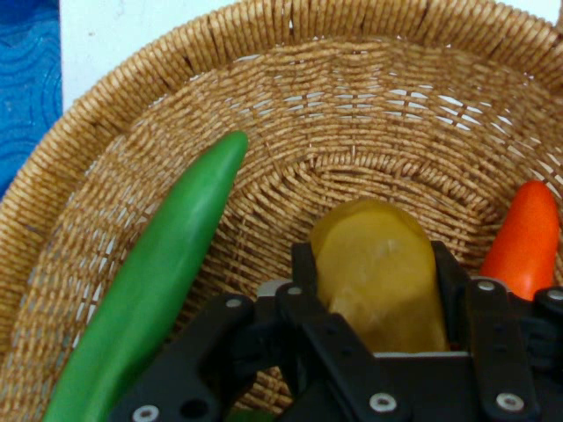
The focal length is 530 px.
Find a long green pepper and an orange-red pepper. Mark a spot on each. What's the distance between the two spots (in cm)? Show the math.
Long green pepper: at (168, 273), depth ~ 21.9 cm
Orange-red pepper: at (523, 238), depth ~ 20.4 cm
Offset in the image plane ~ 13.9 cm
Depth offset = 21.9 - 20.4 = 1.5 cm
Total distance = sqrt(offset in the image plane**2 + depth offset**2) = sqrt(13.9**2 + 1.5**2) = 14.0 cm
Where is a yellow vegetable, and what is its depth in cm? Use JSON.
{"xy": [379, 273], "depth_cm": 16.7}
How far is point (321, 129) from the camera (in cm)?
24.0
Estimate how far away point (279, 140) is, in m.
0.24
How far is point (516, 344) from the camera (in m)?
0.11
